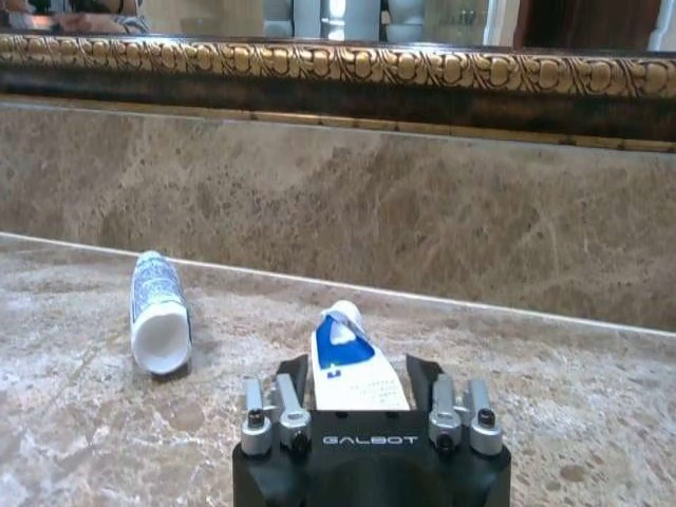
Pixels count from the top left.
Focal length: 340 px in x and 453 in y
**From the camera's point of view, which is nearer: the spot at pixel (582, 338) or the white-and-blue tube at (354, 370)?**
The white-and-blue tube at (354, 370)

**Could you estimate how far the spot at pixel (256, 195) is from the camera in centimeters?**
33.7 cm

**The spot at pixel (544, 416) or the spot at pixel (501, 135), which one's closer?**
The spot at pixel (544, 416)

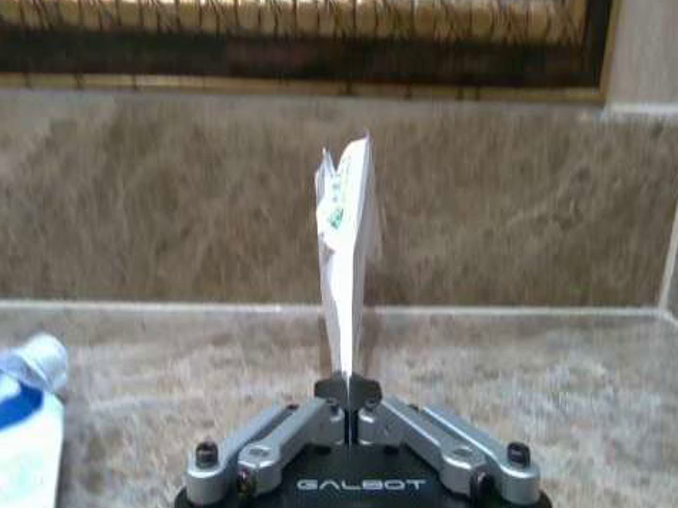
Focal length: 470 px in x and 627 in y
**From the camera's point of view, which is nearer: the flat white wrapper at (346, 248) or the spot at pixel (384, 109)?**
The flat white wrapper at (346, 248)

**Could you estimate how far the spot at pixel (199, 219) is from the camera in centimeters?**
30.9 cm

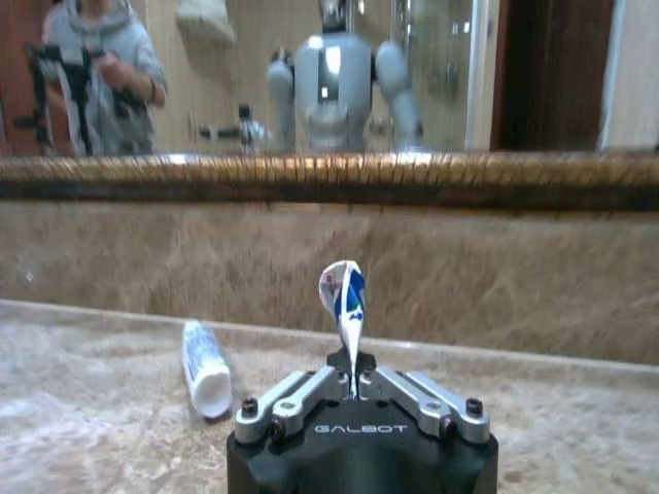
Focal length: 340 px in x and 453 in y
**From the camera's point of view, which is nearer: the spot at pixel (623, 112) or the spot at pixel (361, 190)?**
The spot at pixel (361, 190)

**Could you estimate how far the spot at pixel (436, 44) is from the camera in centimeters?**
207.7 cm

